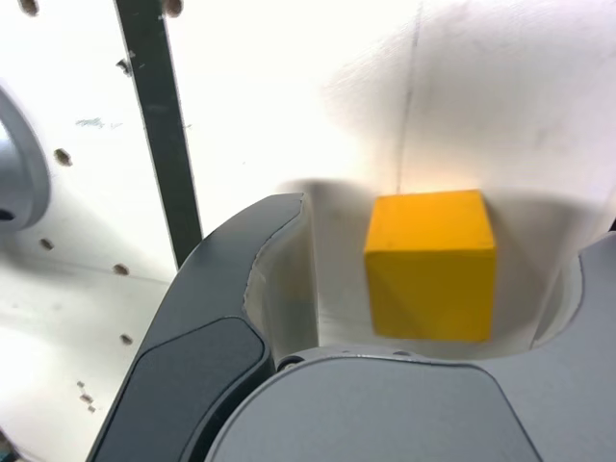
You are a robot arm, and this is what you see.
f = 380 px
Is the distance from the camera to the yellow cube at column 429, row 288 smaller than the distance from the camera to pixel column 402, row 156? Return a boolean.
true
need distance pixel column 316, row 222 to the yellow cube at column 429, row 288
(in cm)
6.3 cm
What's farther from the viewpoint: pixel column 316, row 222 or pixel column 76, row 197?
pixel column 76, row 197
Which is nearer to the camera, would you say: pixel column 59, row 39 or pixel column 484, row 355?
pixel column 59, row 39
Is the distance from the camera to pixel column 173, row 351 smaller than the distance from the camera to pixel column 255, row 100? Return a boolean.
true
